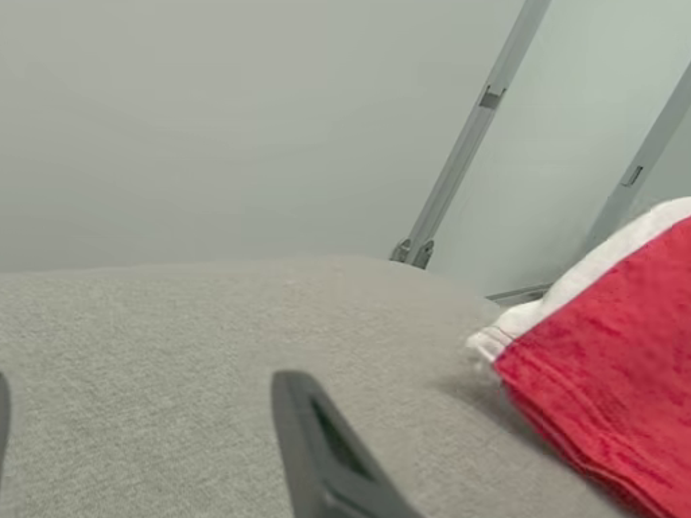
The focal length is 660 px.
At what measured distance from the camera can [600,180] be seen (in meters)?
1.352

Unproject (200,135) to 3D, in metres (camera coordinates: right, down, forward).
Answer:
(-0.163, -0.143, 0.765)

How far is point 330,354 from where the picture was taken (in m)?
0.341

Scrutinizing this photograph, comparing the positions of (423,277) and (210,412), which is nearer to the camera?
(210,412)

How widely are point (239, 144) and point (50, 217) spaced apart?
0.833 ft

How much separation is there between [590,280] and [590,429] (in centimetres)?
7.1

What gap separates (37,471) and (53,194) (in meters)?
0.531

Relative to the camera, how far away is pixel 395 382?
33.7 centimetres

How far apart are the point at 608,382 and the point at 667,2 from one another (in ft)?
3.407

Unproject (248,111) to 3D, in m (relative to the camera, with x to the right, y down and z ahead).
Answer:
(-0.113, -0.174, 0.804)

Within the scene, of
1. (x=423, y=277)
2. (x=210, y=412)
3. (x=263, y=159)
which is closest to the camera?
(x=210, y=412)

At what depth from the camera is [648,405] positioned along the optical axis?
0.330 meters

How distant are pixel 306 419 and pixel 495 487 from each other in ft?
0.685

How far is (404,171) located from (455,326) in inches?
27.04

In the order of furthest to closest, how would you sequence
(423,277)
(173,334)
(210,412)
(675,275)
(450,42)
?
1. (450,42)
2. (423,277)
3. (675,275)
4. (173,334)
5. (210,412)

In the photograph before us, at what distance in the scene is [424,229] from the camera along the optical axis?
4.063 ft

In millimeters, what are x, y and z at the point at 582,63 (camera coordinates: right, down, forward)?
(371, -314, 1270)

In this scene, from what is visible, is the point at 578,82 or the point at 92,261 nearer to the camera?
the point at 92,261

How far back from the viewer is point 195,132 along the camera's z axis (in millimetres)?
757

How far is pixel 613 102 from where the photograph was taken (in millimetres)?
1301

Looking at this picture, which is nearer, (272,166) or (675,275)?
(675,275)

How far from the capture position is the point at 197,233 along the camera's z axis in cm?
84.0

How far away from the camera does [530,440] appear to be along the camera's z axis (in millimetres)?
336
